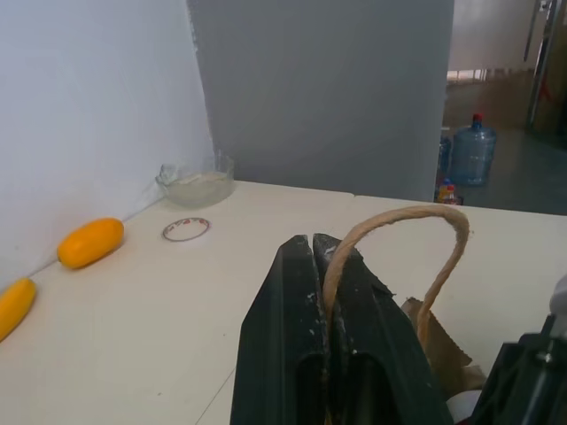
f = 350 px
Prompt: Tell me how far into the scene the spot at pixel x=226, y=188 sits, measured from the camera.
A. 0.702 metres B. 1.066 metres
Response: A

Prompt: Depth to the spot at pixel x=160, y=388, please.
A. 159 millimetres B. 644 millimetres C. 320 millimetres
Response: C

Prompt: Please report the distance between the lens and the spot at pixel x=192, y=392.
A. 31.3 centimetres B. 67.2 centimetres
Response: A

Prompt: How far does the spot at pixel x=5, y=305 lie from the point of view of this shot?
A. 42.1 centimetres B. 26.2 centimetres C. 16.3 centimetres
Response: A

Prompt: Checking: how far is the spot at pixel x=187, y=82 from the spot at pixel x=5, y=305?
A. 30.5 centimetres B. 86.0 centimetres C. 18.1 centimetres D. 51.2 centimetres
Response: D

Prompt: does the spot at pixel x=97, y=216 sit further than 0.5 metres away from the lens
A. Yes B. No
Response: A

